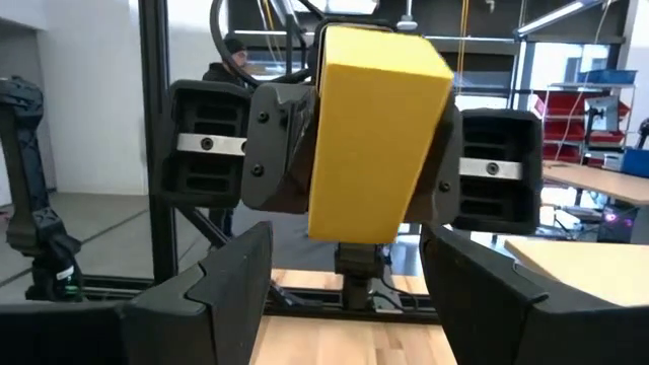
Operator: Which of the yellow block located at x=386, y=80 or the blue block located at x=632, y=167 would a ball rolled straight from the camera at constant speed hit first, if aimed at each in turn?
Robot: the yellow block
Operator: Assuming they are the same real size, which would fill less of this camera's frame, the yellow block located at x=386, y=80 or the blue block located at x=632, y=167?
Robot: the blue block
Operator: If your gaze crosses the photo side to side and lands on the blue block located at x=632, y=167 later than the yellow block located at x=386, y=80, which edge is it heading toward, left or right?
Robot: right
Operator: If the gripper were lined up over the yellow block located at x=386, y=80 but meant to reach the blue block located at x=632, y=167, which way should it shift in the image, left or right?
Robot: right
